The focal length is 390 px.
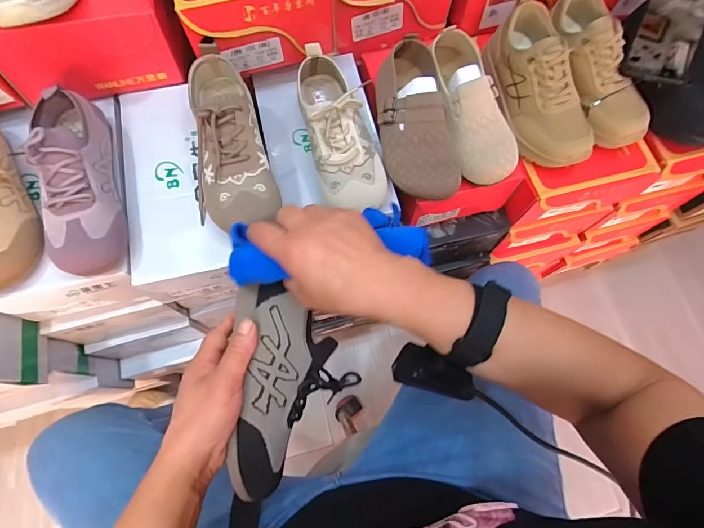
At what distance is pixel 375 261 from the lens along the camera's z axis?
0.30m

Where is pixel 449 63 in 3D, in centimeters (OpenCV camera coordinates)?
(14.4, -29.7, 58.1)

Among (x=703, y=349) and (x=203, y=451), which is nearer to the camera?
(x=203, y=451)

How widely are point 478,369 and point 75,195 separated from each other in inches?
17.03

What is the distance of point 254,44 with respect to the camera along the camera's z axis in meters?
0.51

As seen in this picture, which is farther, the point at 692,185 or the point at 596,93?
the point at 692,185

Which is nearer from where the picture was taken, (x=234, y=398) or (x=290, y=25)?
(x=234, y=398)

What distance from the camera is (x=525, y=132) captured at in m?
0.55

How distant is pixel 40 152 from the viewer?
402 mm

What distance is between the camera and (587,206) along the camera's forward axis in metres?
0.63

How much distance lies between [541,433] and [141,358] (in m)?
0.65

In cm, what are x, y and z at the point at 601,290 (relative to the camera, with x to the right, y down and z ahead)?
(67.5, 7.2, 106.1)

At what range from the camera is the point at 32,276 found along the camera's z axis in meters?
0.44

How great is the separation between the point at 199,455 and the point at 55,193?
0.32 metres

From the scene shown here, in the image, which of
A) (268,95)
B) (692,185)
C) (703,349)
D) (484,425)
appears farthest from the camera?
(703,349)

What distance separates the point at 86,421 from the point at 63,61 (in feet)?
1.47

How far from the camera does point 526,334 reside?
11.37 inches

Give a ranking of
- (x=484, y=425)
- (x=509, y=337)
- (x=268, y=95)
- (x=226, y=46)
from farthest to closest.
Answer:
(x=268, y=95) → (x=226, y=46) → (x=484, y=425) → (x=509, y=337)

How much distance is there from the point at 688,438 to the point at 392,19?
60.7cm

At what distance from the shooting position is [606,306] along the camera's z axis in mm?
1048

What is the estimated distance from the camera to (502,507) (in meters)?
0.23

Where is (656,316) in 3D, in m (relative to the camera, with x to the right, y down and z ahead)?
(0.828, 0.142, 1.065)

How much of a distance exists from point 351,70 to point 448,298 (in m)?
0.46
